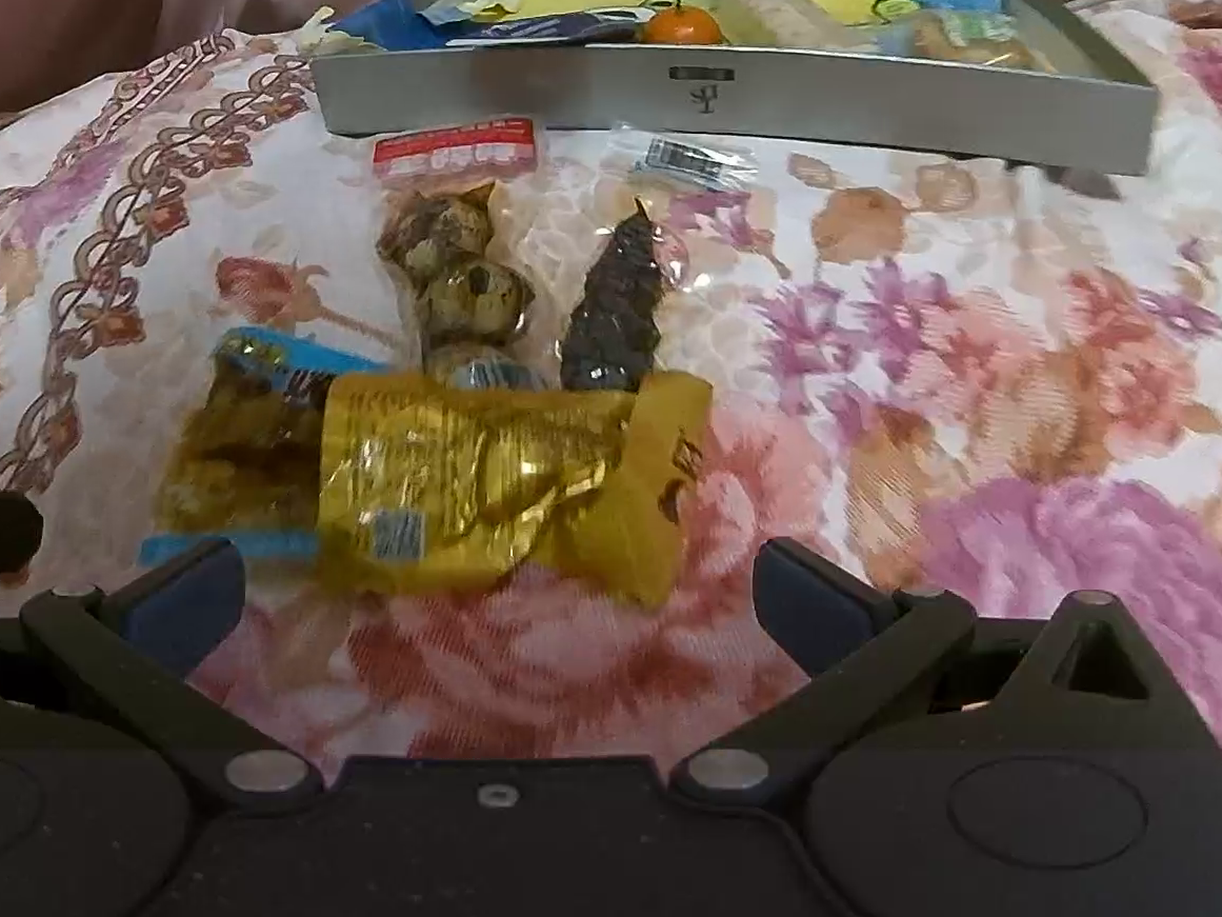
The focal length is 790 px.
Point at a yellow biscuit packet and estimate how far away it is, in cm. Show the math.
Location: (445, 486)
Edge pixels: (321, 477), (587, 499)
Size in pixels = √((587 − 321)² + (499 − 477)²) = 267 px
True size ≈ 6.9 cm
Distance = focal length × true size ÷ size in pixels = 790 × 6.9 ÷ 267 = 20.4 cm
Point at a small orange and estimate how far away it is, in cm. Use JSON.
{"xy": [679, 25], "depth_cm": 31.5}
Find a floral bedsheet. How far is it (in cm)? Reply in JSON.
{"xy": [1018, 386], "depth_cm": 20.7}
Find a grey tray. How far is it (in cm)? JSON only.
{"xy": [1088, 116], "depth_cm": 21.7}
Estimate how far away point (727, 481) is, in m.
0.219
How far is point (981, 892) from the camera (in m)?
0.036
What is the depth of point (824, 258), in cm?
23.5
